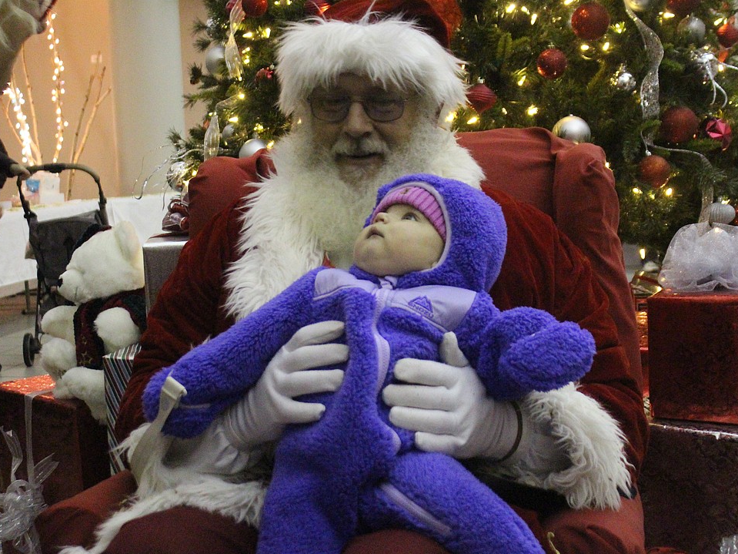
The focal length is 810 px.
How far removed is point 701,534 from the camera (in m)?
2.10

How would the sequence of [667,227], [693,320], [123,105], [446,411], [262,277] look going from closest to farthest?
[446,411]
[262,277]
[693,320]
[667,227]
[123,105]

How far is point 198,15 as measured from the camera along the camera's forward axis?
435 inches

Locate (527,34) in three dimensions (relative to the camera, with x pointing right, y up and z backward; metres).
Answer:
(0.69, 1.05, -3.53)

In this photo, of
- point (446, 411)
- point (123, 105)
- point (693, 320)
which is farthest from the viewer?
point (123, 105)

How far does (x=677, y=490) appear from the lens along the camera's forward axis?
6.98ft

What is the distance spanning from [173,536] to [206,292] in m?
0.64

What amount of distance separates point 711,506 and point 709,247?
0.68m

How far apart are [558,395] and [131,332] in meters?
1.43

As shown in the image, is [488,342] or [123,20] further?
[123,20]

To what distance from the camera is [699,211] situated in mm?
3807

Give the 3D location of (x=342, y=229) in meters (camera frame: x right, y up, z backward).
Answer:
(-0.06, 0.11, -1.88)

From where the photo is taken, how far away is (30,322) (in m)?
7.00

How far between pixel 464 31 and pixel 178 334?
216 cm

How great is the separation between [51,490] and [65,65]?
8.86 meters

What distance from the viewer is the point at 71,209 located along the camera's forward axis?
6.85m

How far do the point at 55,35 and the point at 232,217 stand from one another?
9.05 meters

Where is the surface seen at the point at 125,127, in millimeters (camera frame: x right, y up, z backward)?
(-2572, 1580, -8476)

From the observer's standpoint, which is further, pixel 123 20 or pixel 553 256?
pixel 123 20

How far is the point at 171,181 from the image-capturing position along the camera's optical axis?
387 cm

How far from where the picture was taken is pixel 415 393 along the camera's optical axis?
4.62ft

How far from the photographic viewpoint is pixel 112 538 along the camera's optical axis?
1.41 metres

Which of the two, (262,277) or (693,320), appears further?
(693,320)
